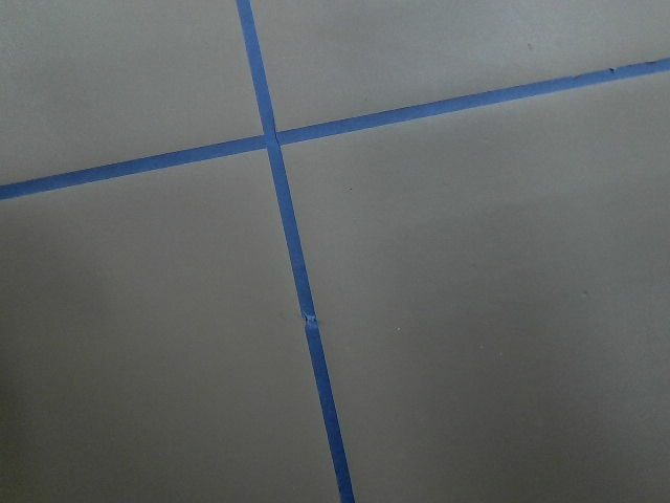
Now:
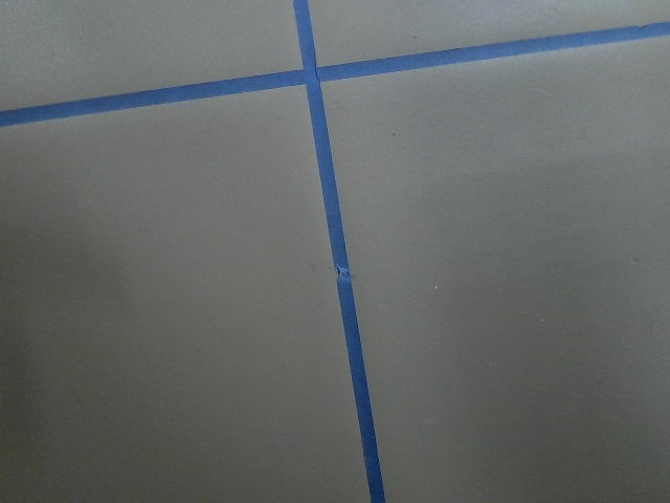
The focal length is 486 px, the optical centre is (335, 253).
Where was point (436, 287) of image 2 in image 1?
[398, 329]
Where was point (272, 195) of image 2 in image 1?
[241, 251]
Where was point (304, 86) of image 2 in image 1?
[265, 150]
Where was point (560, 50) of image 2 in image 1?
[501, 103]
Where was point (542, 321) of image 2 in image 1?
[500, 355]
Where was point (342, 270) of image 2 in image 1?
[309, 318]
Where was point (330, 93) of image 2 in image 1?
[290, 155]
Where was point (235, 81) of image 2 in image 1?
[201, 148]
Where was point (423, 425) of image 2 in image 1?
[393, 460]
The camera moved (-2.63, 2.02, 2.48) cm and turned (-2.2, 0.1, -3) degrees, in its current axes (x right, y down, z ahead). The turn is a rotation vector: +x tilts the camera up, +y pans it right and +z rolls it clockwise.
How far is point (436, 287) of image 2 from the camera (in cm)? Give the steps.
In image 1: (398, 329)
Lens distortion: small
With the camera's turn undone = (398, 329) rotated by (2.2, -0.1, 3) degrees = (393, 313)
Disparity in x = 393 − 436 = -43 px
Pixels from centre = 393 − 335 = 58 px
Depth = (focal length × move right − pixels from centre × move ahead) ÷ disparity = (486 × (-2.63) − 58 × 2.48) ÷ (-43) = (-1278.18 − 143.84) ÷ (-43) = -1422.02 ÷ (-43) = 33.1 cm
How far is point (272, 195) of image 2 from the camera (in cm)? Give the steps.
In image 1: (241, 251)
Lens distortion: small
With the camera's turn undone = (241, 251) rotated by (2.2, -0.1, 3) degrees = (241, 227)
Disparity in y = 227 − 195 = 32 px
Pixels from centre = 227 − 253 = -26 px
Depth = (focal length × move down − pixels from centre × move ahead) ÷ disparity = (486 × 2.02 − (-26) × 2.48) ÷ 32 = (981.72 − (-64.48)) ÷ 32 = 1046.2 ÷ 32 = 32.7 cm
